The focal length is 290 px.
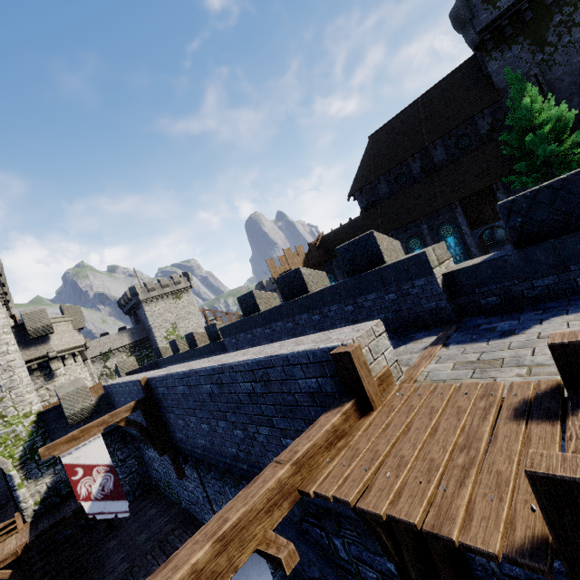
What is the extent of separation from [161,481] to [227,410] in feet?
44.0

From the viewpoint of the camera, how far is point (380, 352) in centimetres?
429

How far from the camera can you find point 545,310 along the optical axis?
5.05 meters

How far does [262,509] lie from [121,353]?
2222 inches

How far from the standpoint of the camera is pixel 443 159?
1050 inches

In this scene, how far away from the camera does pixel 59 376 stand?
832 inches

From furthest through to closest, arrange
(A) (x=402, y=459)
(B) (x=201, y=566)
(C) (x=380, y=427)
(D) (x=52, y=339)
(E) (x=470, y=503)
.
(D) (x=52, y=339), (C) (x=380, y=427), (A) (x=402, y=459), (B) (x=201, y=566), (E) (x=470, y=503)

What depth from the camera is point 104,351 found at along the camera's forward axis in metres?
48.4

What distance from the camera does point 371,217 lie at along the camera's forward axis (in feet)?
102

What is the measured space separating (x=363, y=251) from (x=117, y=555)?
55.4 ft

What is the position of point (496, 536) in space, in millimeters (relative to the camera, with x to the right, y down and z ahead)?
(1197, 1428, 1684)

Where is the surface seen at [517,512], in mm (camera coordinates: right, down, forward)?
(1384, 1357, 1769)

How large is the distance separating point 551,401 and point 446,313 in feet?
13.2

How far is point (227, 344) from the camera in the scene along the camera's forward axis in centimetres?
1350

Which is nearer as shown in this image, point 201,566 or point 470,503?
point 470,503

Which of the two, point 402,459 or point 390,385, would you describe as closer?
point 402,459

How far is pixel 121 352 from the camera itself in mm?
50312

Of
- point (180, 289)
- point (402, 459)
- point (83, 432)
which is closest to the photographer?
point (402, 459)

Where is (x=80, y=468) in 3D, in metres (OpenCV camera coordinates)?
(-6.48, 5.50, 8.96)

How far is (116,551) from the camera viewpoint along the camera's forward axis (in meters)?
13.2

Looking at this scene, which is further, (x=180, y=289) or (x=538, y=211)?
(x=180, y=289)

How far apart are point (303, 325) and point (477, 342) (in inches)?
217

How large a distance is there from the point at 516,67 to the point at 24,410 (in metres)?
40.1
